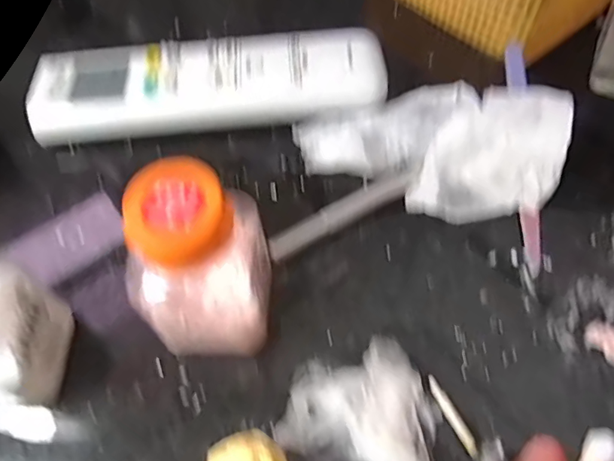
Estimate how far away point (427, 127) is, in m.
0.215
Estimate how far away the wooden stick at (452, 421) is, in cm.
17.1
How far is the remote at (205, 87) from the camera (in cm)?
24.7
